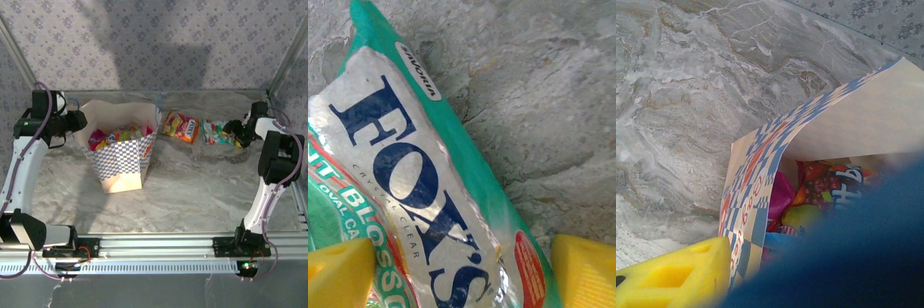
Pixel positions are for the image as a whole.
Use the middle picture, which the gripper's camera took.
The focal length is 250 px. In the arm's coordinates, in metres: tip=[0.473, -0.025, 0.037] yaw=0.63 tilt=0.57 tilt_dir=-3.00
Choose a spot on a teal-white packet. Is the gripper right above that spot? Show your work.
Teal-white packet: at (401, 165)
Going straight down, the gripper lands at: (463, 248)
Gap right in the image ≈ -0.008 m
Gap up in the image ≈ 0.034 m
Image right, in the arm's axes = (cos(yaw), sin(yaw)) = (cos(0.63), sin(0.63)) = (0.808, 0.589)
Image up, in the arm's axes = (-sin(yaw), cos(yaw)) = (-0.589, 0.808)
Move = gap right × image right + gap up × image up = -0.008 × (0.808, 0.589) + 0.034 × (-0.589, 0.808) = (-0.026, 0.023) m
New position = tip + move = (0.473, -0.025) + (-0.026, 0.023) = (0.447, -0.002) m
Distance to move = √((-0.026)² + 0.023²) = 0.035 m
Lined up (within 0.02 m)? 0.035 ≥ 0.02, so no
